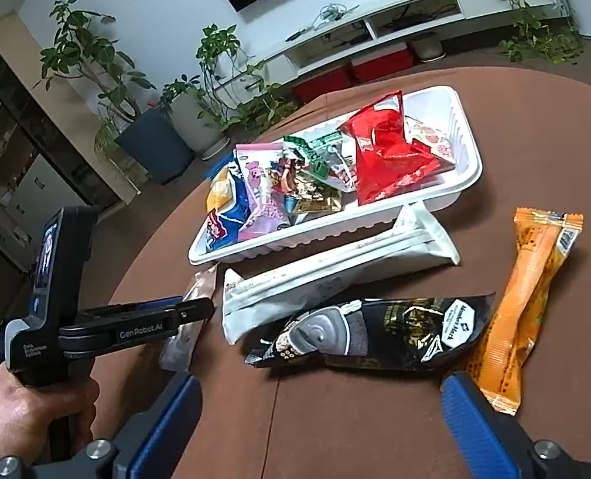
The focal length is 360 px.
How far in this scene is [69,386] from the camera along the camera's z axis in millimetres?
204

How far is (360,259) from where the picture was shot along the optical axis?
0.722ft

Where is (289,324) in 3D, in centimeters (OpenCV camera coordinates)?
(-0.4, 5.4, 22.5)

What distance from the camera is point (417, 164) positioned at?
0.907ft

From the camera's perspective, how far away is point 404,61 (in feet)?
5.917

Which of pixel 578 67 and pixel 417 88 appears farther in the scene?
pixel 578 67

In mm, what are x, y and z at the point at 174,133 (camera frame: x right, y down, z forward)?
(-849, -757, 2343)

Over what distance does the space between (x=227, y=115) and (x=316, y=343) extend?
7.280 ft

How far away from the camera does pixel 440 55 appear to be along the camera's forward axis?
1.734 m

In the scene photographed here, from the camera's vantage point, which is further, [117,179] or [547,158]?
[117,179]

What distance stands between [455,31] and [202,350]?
2.142 m

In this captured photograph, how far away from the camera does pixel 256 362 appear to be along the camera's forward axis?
0.745 ft

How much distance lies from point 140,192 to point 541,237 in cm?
314.5

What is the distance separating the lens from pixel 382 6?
1587mm

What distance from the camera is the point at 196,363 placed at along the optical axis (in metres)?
0.286

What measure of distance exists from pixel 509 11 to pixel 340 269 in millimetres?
2039

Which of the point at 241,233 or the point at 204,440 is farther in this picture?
the point at 241,233

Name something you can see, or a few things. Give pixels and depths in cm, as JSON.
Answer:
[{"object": "low white TV cabinet", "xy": [407, 27], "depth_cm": 164.5}, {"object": "black pack", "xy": [378, 331], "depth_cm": 18.5}, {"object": "orange pack", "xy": [524, 308], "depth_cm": 15.2}, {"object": "tray", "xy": [358, 216], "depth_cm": 26.3}, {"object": "white pack", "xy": [337, 273], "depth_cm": 22.2}]
